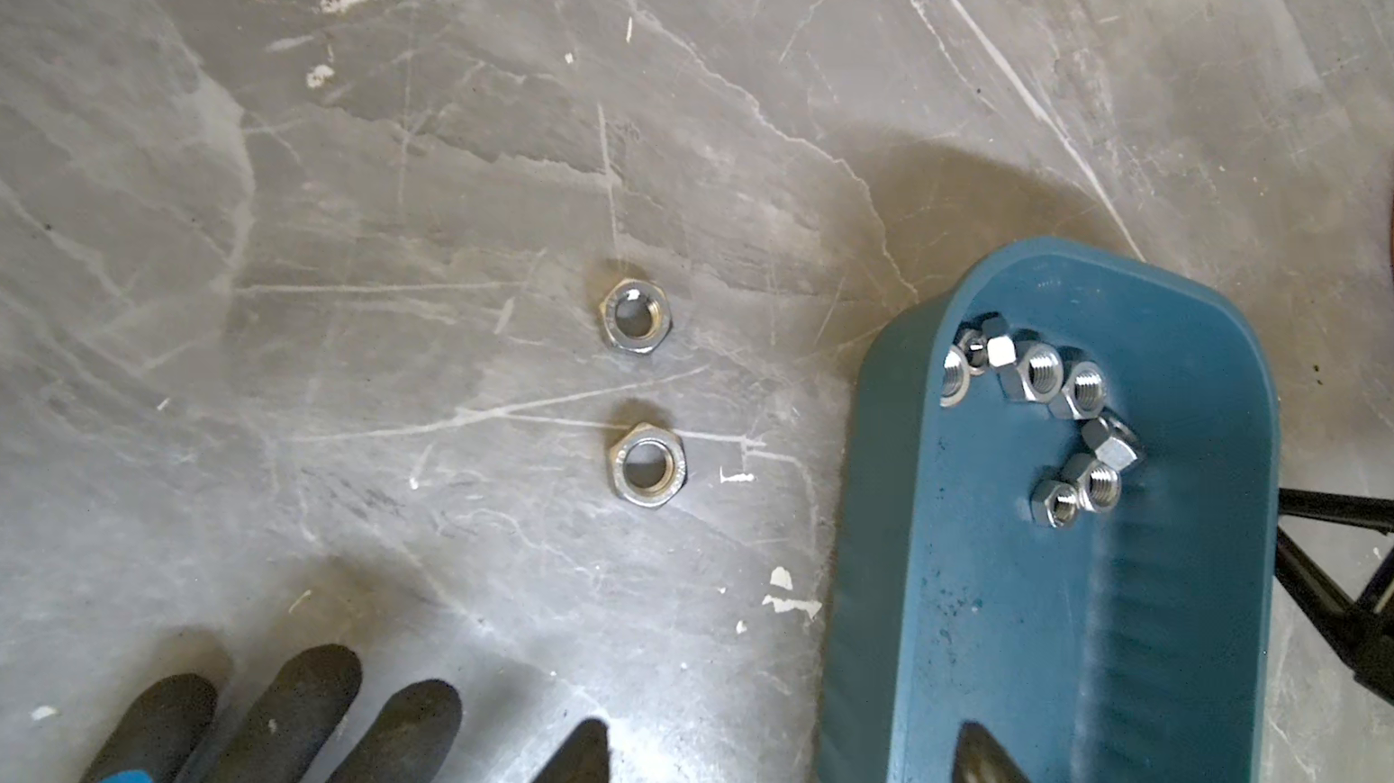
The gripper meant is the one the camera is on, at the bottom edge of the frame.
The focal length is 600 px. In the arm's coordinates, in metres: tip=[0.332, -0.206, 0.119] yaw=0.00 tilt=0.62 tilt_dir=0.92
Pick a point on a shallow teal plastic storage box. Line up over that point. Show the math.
Shallow teal plastic storage box: at (1087, 638)
Going straight down, the gripper lands at: (633, 580)
Error right in the picture ≈ 0.203 m
Error up in the picture ≈ -0.043 m
Picture right, in the arm's axes = (cos(yaw), sin(yaw)) = (cos(0.00), sin(0.00)) = (1.000, 0.000)
Picture up, in the arm's axes = (-sin(yaw), cos(yaw)) = (0.000, 1.000)
Move = error right × picture right + error up × picture up = 0.203 × (1.000, 0.000) + (-0.043) × (0.000, 1.000) = (0.203, -0.043) m
Target = tip + move = (0.332, -0.206) + (0.203, -0.043) = (0.535, -0.249) m
Length of the move = √(0.203² + (-0.043)²) = 0.208 m
Already lined up (within 0.02 m)? 0.208 ≥ 0.02, so no
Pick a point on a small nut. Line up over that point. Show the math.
Small nut: at (1111, 439)
Going straight down, the gripper lands at: (633, 580)
Error right in the picture ≈ 0.197 m
Error up in the picture ≈ 0.042 m
Picture right, in the arm's axes = (cos(yaw), sin(yaw)) = (cos(0.00), sin(0.00)) = (1.000, 0.000)
Picture up, in the arm's axes = (-sin(yaw), cos(yaw)) = (0.000, 1.000)
Move = error right × picture right + error up × picture up = 0.197 × (1.000, 0.000) + 0.042 × (0.000, 1.000) = (0.197, 0.042) m
Target = tip + move = (0.332, -0.206) + (0.197, 0.042) = (0.529, -0.164) m
Length of the move = √(0.197² + 0.042²) = 0.201 m
Already lined up (within 0.02 m)? 0.201 ≥ 0.02, so no
